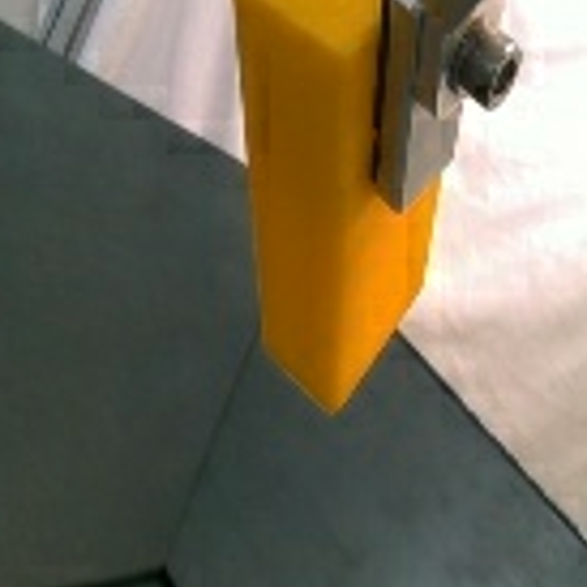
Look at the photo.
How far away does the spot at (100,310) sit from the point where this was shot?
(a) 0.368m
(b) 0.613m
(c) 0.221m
(a)

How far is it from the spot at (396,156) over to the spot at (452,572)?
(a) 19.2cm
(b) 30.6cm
(b)

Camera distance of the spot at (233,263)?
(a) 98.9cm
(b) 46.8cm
(b)

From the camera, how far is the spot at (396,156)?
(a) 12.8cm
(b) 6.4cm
(a)

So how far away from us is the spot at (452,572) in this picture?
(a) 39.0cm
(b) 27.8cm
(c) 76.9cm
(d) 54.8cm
(a)

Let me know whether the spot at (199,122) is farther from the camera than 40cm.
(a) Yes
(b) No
(a)

